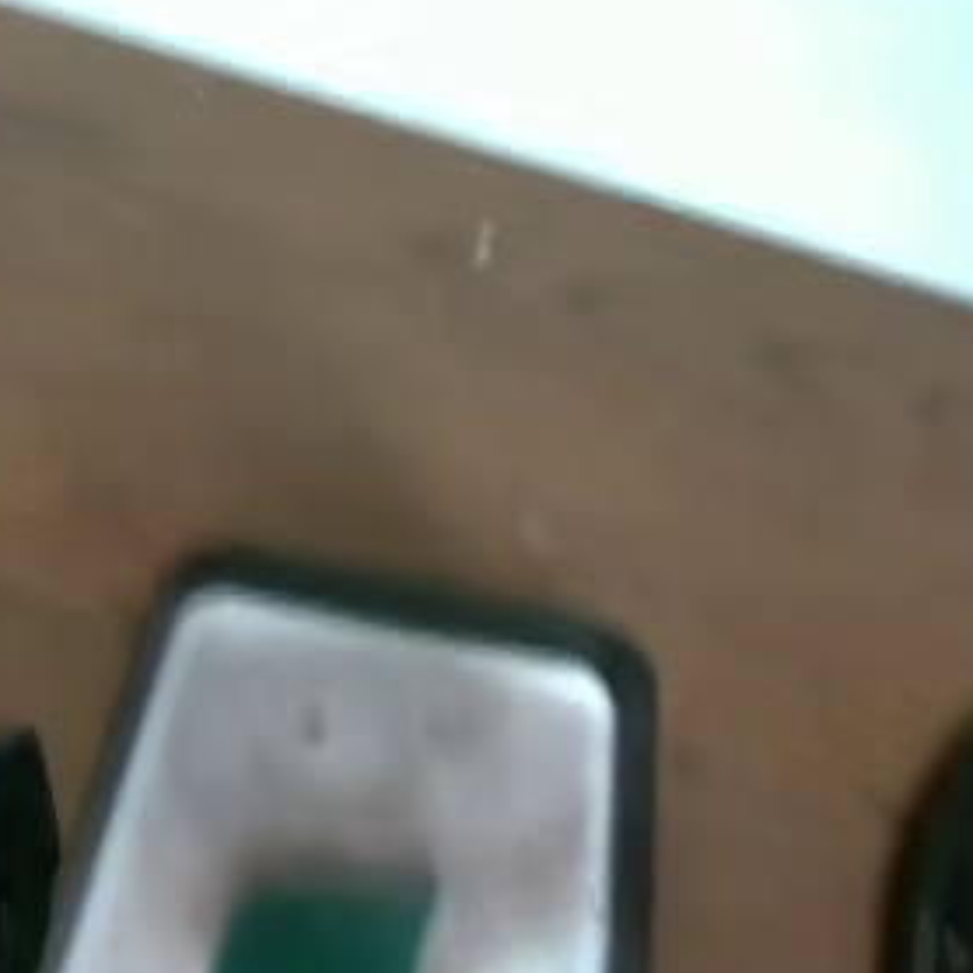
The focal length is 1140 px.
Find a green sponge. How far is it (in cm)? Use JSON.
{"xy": [320, 939], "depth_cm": 35.1}
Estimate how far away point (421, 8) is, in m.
0.61
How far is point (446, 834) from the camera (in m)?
0.40
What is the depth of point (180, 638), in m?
0.41
